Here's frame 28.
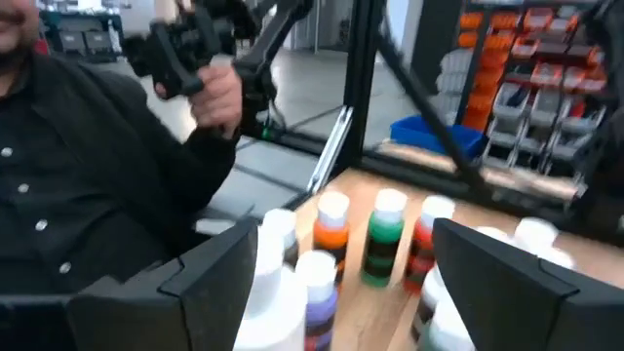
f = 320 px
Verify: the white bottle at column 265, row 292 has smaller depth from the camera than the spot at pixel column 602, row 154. yes
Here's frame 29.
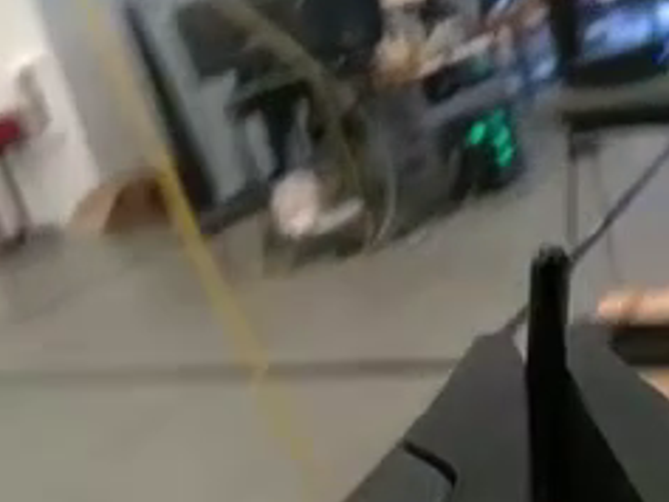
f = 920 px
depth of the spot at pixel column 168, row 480 2.750 m
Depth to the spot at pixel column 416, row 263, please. 4.081 m
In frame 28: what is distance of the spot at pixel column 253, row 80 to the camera 0.614 m
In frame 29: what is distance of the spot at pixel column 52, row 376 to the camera 4.087 m
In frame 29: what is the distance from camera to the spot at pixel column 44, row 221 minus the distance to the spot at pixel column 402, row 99 0.824 m
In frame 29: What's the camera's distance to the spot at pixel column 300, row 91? 4.600 m
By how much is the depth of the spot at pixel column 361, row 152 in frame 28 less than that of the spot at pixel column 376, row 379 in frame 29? 2.451 m
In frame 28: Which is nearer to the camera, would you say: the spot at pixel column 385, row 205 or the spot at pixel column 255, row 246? the spot at pixel column 255, row 246
